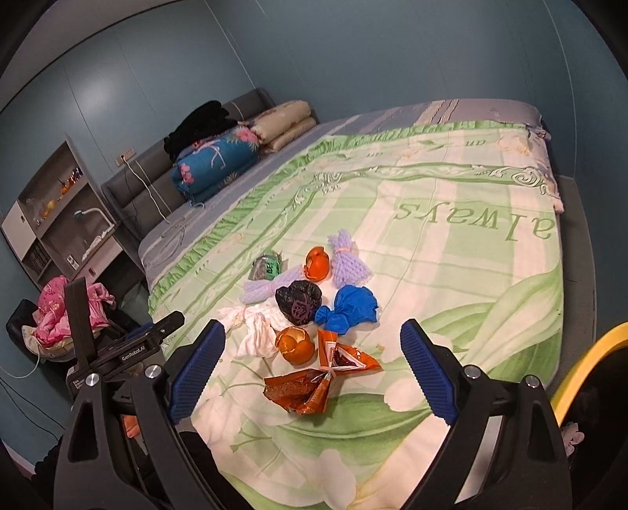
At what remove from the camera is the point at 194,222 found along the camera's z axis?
4.049 ft

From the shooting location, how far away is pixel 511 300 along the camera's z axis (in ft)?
0.774

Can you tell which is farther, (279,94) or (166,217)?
(279,94)

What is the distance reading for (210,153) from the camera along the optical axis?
1.362 m

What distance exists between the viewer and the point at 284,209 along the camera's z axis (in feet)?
2.514

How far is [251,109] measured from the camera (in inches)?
80.69

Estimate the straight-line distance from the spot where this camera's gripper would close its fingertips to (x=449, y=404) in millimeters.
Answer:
82

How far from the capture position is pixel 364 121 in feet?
4.421

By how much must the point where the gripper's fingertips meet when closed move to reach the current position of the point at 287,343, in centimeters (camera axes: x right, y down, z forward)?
(-3.9, 8.8, 19.6)

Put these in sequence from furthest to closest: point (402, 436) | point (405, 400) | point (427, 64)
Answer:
point (427, 64) > point (405, 400) > point (402, 436)

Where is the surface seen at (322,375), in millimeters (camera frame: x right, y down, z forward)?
(11, 142, 260)

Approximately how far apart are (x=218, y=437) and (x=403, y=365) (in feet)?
0.918

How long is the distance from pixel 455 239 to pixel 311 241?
0.319m

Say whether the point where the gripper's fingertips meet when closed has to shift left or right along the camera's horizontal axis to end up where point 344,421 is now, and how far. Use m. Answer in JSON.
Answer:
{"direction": "right", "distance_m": 0.034}

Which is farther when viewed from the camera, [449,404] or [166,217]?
[166,217]

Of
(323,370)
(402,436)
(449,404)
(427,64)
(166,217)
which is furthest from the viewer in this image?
(166,217)

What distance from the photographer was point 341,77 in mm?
1485

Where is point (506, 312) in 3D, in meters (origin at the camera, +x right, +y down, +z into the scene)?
(0.247, 0.074, 0.230)

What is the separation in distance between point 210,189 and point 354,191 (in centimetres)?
119.7

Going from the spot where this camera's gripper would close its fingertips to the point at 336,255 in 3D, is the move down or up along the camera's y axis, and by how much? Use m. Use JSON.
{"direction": "up", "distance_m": 0.036}

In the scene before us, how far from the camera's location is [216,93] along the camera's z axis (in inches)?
73.45

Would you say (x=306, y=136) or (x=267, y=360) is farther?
(x=306, y=136)

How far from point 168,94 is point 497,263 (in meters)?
2.539

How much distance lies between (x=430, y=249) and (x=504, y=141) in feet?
1.517

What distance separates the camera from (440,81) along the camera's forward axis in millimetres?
1055

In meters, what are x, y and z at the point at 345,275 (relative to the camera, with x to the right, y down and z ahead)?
(0.051, 0.034, 0.389)

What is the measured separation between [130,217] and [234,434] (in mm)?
1924
